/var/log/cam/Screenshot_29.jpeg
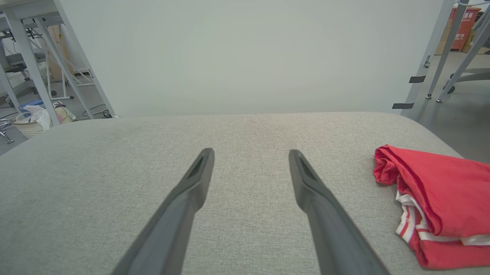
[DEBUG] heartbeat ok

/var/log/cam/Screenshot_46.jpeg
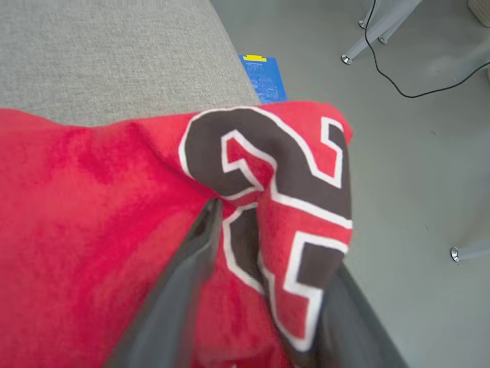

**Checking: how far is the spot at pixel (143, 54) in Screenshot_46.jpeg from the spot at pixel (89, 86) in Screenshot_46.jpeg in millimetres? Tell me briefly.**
Close to 49 mm.

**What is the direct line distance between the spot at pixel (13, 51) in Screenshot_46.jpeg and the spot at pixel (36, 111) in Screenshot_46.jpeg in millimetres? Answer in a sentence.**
My estimate is 46 mm.

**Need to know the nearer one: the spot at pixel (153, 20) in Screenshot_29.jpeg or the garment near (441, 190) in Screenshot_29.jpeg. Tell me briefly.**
Closer: the garment near (441, 190) in Screenshot_29.jpeg

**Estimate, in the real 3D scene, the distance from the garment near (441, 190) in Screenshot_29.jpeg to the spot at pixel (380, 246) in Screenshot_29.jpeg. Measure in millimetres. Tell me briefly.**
Roughly 106 mm in a straight line.

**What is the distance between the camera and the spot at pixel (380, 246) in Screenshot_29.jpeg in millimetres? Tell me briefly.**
Roughly 207 mm from the viewpoint.

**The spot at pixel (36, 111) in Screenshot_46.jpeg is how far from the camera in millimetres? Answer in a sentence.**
That's 136 mm.

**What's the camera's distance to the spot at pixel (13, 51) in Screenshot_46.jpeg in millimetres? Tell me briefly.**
Roughly 142 mm.

